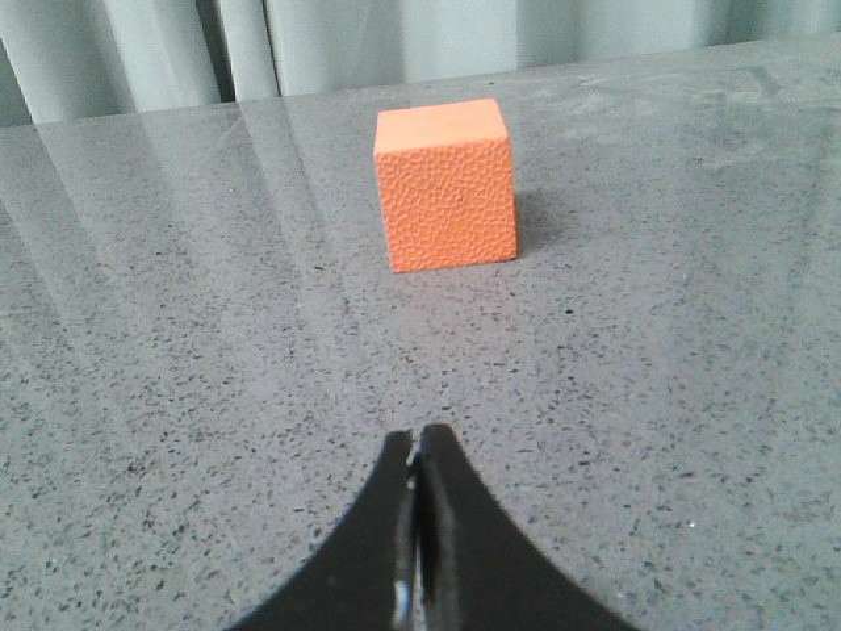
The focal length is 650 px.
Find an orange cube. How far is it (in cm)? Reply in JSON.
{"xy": [446, 200], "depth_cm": 28.7}
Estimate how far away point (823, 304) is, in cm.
24.6
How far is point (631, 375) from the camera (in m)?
0.225
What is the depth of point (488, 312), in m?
0.269
